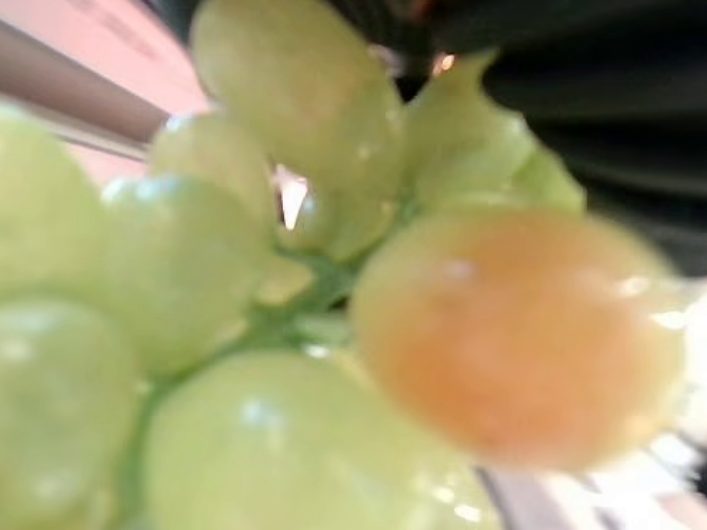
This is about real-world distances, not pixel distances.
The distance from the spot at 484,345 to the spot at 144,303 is 38 millimetres.
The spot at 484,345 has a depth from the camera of 47 millimetres.
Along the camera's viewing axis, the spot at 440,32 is 66 millimetres out.
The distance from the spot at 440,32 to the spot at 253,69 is 29 millimetres.
